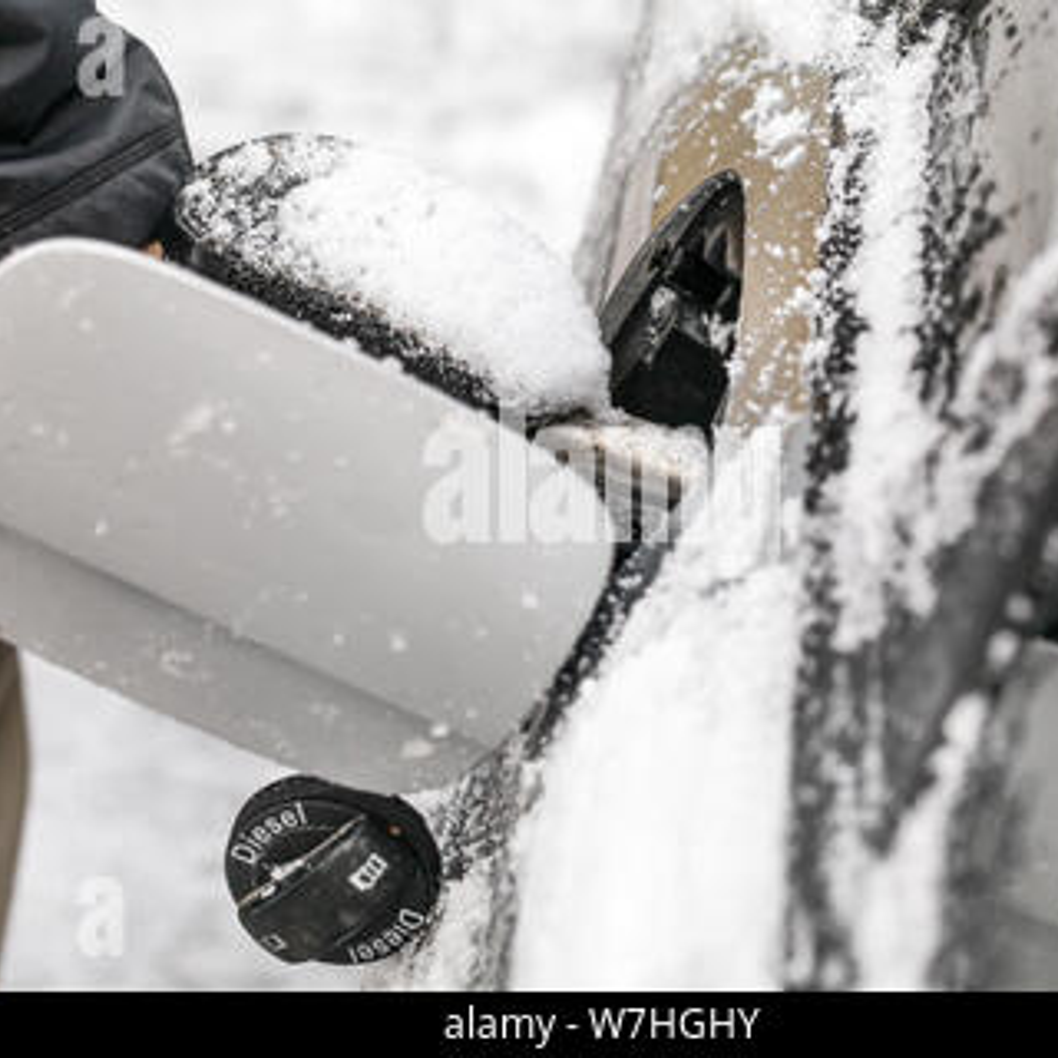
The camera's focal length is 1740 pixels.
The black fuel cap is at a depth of fifty-two centimetres.
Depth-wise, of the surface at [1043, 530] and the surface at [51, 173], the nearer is the surface at [1043, 530].
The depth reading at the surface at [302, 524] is forty-seven centimetres.
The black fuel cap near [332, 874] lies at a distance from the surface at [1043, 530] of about twenty-four centimetres.
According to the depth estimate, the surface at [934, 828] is forty-two centimetres from the camera.
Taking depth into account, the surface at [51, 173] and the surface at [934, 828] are thirty-eight centimetres apart.
